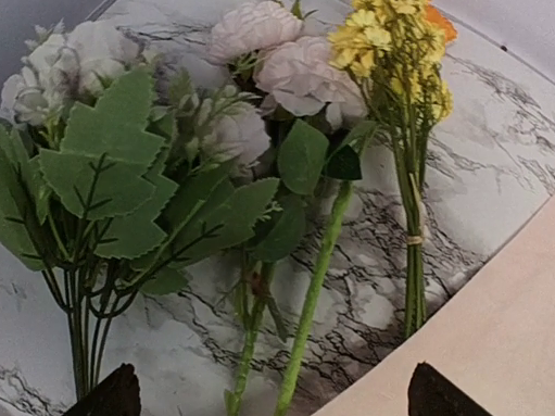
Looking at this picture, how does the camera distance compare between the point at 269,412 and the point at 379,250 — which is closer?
the point at 269,412

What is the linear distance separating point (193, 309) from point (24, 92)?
142 mm

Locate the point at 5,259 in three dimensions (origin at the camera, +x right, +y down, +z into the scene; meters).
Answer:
(-0.170, 0.033, 0.185)

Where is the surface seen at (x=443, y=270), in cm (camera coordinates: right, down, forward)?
(11.4, 4.3, 23.2)

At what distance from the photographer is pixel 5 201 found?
0.128 metres

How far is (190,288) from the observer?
20.1 centimetres

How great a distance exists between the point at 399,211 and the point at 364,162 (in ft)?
0.138

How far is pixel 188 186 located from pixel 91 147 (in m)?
0.046

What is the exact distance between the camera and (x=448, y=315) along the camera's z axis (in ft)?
0.698

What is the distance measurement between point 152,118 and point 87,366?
0.397ft

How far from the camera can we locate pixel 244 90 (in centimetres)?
23.8

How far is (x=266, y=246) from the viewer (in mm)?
195

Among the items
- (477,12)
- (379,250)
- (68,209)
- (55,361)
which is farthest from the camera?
(477,12)

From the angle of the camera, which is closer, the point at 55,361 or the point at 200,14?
the point at 55,361

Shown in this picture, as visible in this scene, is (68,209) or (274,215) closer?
(68,209)

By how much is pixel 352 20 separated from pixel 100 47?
136 millimetres

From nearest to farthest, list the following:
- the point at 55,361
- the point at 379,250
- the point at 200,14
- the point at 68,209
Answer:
the point at 68,209
the point at 55,361
the point at 379,250
the point at 200,14

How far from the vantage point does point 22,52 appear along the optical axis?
0.253 meters

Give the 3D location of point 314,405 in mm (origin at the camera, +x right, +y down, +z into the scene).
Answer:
(21, 112, 188)

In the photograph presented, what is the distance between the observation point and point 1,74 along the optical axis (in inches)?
9.46

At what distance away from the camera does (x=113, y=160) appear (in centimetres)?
12.8

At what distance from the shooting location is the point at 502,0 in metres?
0.327

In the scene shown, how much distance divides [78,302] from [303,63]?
176 mm
